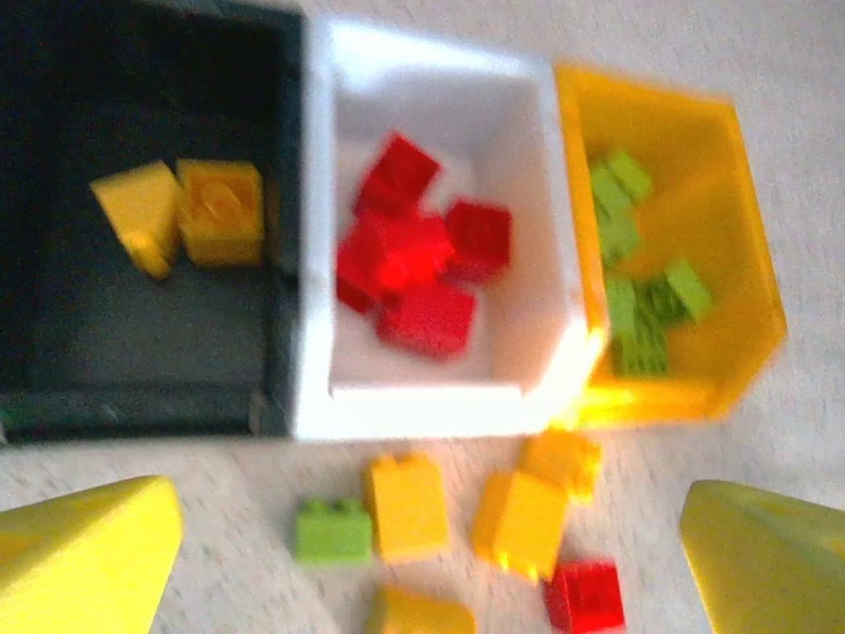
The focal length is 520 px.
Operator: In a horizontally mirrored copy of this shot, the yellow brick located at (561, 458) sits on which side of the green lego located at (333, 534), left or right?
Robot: Left
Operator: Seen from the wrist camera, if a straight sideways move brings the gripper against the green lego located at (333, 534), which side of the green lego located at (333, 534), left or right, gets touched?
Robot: Right
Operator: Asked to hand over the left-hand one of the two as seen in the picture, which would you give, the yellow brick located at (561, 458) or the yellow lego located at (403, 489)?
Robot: The yellow lego
